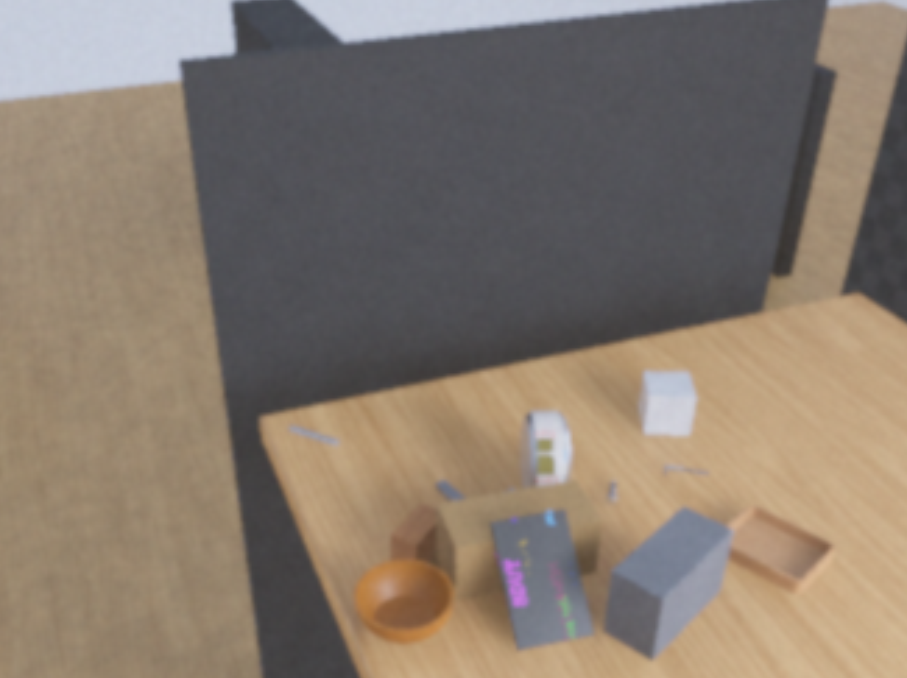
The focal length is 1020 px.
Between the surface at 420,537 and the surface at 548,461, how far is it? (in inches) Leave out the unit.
5
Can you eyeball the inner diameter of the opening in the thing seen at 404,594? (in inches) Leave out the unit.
3
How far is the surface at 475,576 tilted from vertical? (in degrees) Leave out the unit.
0
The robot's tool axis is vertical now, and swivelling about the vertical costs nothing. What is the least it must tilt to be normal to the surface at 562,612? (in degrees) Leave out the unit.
42
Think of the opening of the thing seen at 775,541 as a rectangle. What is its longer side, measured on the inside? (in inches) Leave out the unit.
3
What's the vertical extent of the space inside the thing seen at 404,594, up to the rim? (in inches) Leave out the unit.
1
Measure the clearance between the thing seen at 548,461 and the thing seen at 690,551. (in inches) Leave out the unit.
4
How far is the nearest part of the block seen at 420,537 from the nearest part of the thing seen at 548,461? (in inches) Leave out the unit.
3
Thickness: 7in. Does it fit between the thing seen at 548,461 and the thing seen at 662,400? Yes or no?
No.
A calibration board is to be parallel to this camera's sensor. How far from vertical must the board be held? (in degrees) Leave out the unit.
31
